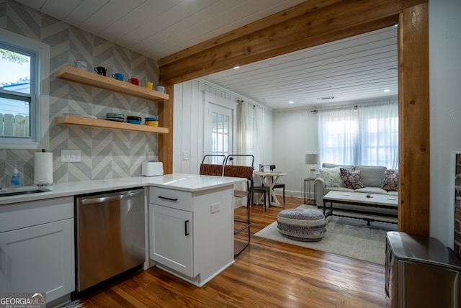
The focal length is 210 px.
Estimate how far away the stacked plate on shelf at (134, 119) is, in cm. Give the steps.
Edge pixels: (126, 118), (141, 120)
Physical size ~ 18.9 cm
Size in pixels = sqrt((141 - 126)**2 + (120 - 118)**2) = 15 px
Depth = focal length * physical size / size in pixels = 210 * 18.9 / 15 = 264.6 cm
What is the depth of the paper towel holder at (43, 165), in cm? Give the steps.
Edge pixels: (43, 149), (43, 185)
Physical size ~ 32.1 cm
Size in pixels = 185 - 149 = 36 px
Depth = focal length * physical size / size in pixels = 210 * 32.1 / 36 = 187.2 cm
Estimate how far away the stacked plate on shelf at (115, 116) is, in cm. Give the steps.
Edge pixels: (105, 116), (124, 118)
Physical size ~ 21.5 cm
Size in pixels = sqrt((124 - 105)**2 + (118 - 116)**2) = 19 px
Depth = focal length * physical size / size in pixels = 210 * 21.5 / 19 = 237.6 cm
